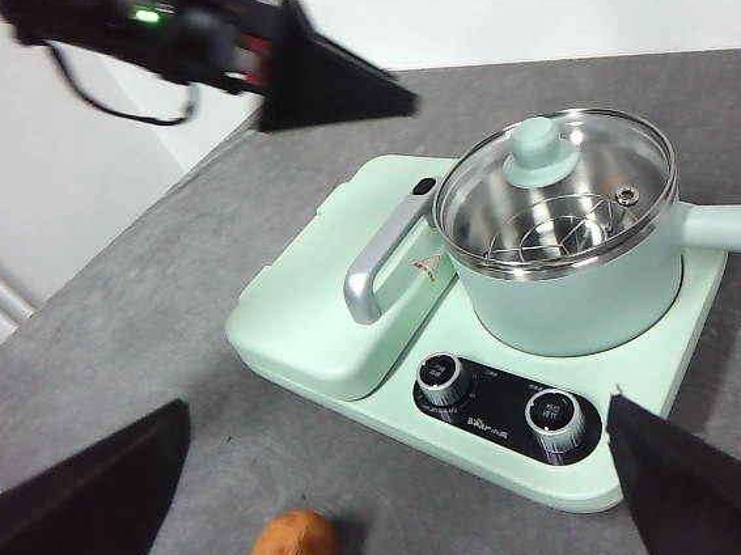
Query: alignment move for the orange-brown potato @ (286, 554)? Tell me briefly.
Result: 2.9 inches left and 9.4 inches down, then it's aligned.
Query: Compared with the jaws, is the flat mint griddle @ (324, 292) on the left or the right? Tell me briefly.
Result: Left.
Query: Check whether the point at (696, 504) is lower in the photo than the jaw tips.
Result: Yes.
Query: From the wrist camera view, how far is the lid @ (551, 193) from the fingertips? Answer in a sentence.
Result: I'd put it at 11.5 inches.
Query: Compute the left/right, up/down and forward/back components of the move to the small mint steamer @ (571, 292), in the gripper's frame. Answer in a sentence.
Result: The fingertips will meet the small mint steamer @ (571, 292) after a gripper-frame move of 4.1 inches right, 2.6 inches down and 8.9 inches forward.
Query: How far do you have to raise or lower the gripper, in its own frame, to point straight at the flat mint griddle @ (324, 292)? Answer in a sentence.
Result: For the arm to point straight at the flat mint griddle @ (324, 292), its up/down shift in the end effector's frame is 4.7 inches down.
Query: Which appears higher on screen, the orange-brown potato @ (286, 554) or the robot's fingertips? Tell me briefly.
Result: The robot's fingertips are higher in the image.
